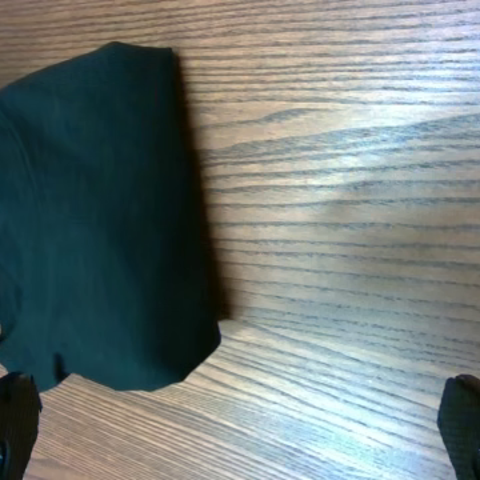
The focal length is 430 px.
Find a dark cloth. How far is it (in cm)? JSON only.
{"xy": [54, 164], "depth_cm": 21.8}
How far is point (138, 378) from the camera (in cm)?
21.9
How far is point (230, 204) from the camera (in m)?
0.242
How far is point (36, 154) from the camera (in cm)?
21.9
